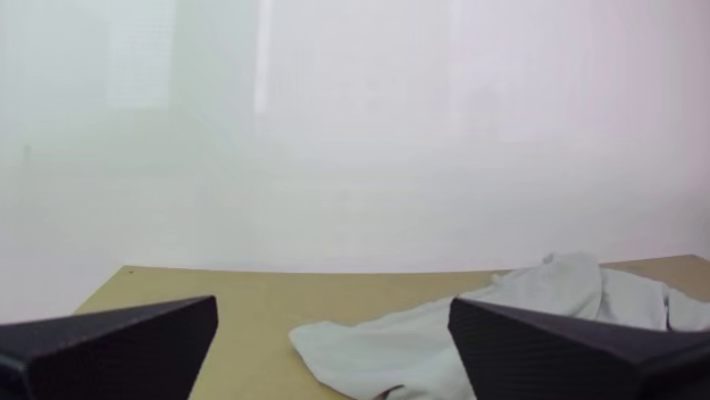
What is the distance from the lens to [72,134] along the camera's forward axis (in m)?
0.481

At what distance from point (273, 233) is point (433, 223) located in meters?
0.242

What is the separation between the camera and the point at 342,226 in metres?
0.577

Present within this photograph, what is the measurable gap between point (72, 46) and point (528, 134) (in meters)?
0.748

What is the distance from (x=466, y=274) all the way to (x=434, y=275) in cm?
5.5

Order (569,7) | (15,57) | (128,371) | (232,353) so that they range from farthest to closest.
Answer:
(569,7) → (15,57) → (232,353) → (128,371)

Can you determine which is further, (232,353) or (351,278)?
(351,278)

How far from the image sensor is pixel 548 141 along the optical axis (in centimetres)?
60.9

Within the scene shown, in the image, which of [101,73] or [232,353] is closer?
[232,353]

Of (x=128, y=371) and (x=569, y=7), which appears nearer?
(x=128, y=371)

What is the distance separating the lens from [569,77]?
59.6cm

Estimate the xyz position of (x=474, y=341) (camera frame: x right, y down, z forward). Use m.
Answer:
(0.031, 0.036, 0.092)

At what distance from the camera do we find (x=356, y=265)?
58.9cm

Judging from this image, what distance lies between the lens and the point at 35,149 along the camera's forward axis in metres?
0.471

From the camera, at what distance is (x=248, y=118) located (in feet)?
1.734

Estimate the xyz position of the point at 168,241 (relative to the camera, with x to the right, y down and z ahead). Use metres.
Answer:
(-0.277, 0.062, 0.538)

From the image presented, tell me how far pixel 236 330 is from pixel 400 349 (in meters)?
0.173

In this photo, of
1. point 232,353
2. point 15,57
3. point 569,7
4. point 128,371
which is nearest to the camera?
point 128,371

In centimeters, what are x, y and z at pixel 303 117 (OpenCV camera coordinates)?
(-7.1, -11.6, 54.1)

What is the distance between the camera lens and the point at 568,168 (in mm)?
624

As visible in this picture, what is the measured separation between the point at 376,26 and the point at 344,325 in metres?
0.411

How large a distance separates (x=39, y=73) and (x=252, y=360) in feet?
1.815

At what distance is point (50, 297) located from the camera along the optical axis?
513 mm
